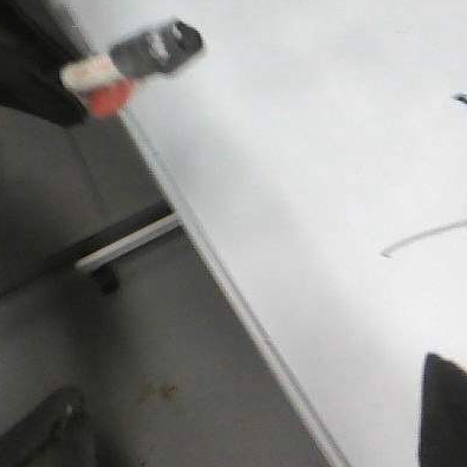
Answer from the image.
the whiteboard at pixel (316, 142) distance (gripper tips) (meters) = 0.35
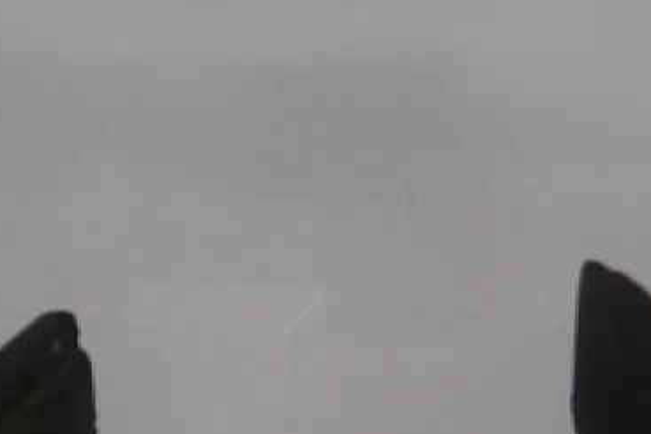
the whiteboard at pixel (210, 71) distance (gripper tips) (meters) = 0.24
